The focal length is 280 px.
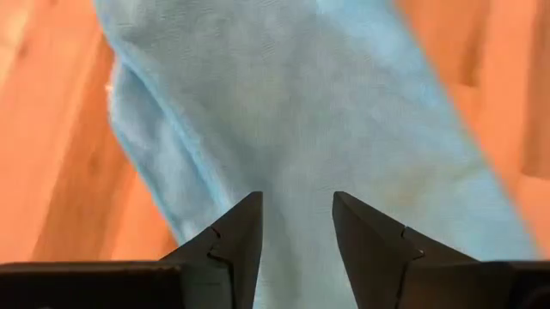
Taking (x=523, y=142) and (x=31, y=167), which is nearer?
(x=31, y=167)

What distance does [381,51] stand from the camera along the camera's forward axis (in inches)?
7.96

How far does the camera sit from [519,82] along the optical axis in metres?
0.214

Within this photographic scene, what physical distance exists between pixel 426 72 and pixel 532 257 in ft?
0.508

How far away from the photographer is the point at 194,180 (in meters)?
0.176

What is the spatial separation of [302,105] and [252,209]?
0.389 ft

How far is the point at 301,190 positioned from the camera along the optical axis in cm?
18.4

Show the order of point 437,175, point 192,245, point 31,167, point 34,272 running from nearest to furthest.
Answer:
1. point 34,272
2. point 192,245
3. point 31,167
4. point 437,175

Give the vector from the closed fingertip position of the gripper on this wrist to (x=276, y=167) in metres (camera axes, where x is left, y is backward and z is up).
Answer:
(0.011, -0.074, 0.012)

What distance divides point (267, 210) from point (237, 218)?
102 millimetres

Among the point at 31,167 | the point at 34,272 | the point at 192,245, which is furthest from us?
the point at 31,167

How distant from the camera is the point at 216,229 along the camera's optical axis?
2.83 inches

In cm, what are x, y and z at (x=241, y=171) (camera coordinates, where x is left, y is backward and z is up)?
(2.3, -18.1, -0.9)

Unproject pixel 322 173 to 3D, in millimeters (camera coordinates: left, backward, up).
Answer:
(-31, -187, -11)

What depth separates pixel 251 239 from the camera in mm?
78

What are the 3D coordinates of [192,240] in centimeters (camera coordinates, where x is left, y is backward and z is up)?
(2.0, -6.7, -2.0)

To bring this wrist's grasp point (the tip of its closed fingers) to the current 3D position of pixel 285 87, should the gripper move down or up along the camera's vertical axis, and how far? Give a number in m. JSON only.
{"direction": "up", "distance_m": 0.066}

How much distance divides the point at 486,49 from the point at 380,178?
5.36 inches

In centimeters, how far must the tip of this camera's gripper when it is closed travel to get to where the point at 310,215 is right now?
7.8

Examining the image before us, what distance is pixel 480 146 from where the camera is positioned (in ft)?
0.670

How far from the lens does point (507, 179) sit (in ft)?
0.669

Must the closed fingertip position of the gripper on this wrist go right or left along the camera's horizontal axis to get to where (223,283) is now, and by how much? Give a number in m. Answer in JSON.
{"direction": "left", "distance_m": 0.020}

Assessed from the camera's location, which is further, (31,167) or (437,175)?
(437,175)

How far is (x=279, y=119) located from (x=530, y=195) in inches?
7.70

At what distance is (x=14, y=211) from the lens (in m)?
0.161

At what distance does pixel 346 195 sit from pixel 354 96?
0.372 ft

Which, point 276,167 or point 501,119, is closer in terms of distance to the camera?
point 276,167
